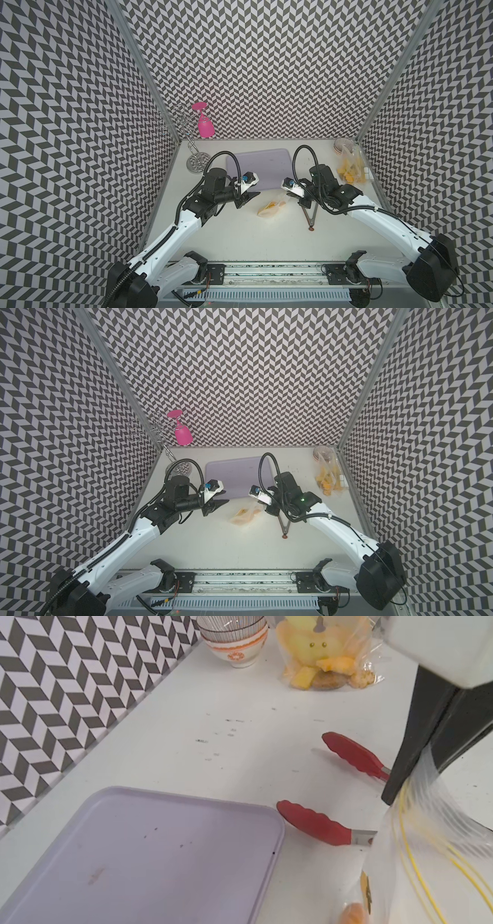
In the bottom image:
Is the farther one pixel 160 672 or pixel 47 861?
pixel 160 672

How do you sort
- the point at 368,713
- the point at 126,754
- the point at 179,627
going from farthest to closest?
the point at 179,627, the point at 126,754, the point at 368,713

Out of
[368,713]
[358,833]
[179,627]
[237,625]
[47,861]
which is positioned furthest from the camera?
[179,627]

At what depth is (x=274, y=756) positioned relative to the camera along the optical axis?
48.2 cm

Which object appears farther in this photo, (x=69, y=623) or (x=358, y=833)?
(x=69, y=623)

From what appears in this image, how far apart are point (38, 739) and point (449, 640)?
586 mm

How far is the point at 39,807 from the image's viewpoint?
1.720ft

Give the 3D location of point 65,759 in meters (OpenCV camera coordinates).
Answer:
(-0.272, -0.011, 0.605)

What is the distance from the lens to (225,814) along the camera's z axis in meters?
0.430

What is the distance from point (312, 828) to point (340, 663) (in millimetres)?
262

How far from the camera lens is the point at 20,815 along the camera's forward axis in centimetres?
55.4

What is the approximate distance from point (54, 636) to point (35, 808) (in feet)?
0.751

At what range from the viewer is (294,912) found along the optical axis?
0.337 meters

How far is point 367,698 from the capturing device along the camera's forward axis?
1.708 ft

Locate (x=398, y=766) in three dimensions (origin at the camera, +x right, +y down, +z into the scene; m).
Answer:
(0.080, -0.001, 0.192)

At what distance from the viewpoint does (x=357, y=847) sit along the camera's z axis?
1.199ft

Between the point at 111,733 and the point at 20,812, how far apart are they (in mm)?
163

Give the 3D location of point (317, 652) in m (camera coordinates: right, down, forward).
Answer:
(0.104, -0.155, 0.545)

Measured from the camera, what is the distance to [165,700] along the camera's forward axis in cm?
64.2

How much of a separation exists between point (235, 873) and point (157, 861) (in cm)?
8.9

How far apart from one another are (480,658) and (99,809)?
467 mm

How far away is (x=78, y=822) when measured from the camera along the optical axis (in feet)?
1.576

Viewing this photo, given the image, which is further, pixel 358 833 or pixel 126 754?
pixel 126 754
